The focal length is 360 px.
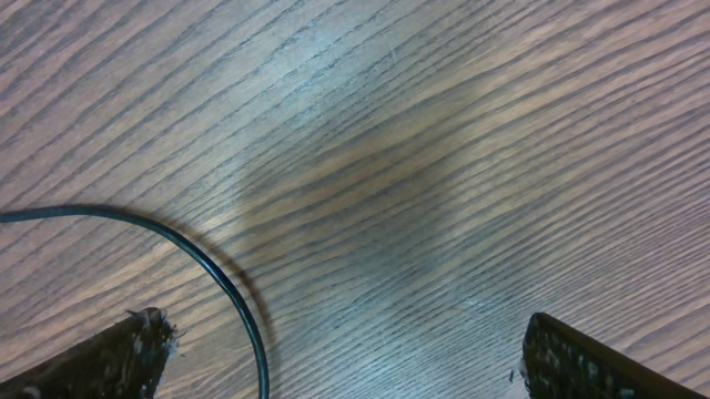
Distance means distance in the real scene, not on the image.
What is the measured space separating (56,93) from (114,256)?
8.3 centimetres

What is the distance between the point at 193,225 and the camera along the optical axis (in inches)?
7.08

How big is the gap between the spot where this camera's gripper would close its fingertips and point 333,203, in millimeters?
90

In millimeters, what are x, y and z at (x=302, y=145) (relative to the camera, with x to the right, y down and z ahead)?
(-24, -25, 172)

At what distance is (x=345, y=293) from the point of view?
7.36 inches

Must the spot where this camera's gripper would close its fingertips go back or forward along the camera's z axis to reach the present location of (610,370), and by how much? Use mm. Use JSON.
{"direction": "back", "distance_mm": 29}

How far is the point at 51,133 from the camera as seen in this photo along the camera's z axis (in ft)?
0.561

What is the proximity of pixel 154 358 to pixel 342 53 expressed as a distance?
138 mm

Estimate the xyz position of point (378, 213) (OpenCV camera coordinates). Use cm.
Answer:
(1.3, 0.8, 17.9)

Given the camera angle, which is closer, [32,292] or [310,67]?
[310,67]

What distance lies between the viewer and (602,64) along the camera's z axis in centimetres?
16.5

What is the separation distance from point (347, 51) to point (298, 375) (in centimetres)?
16.9

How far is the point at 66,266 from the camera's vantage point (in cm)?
18.4

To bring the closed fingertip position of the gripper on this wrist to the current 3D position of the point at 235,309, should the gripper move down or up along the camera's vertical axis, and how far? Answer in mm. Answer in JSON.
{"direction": "down", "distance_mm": 24}

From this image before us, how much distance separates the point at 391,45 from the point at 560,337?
13.4cm

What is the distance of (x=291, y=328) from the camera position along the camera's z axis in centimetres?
19.1

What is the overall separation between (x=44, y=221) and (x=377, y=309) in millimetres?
175

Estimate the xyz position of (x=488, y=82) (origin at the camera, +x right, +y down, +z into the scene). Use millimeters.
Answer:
(64, -54, 167)

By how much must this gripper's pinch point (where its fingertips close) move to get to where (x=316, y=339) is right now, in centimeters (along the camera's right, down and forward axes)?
(-1.9, 4.1, 9.7)

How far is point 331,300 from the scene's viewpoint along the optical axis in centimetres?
18.8

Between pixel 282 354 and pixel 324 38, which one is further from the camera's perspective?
pixel 282 354

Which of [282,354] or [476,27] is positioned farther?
[282,354]

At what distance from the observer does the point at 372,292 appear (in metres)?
0.187

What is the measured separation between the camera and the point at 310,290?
18.7 centimetres

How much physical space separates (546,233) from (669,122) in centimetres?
7.7
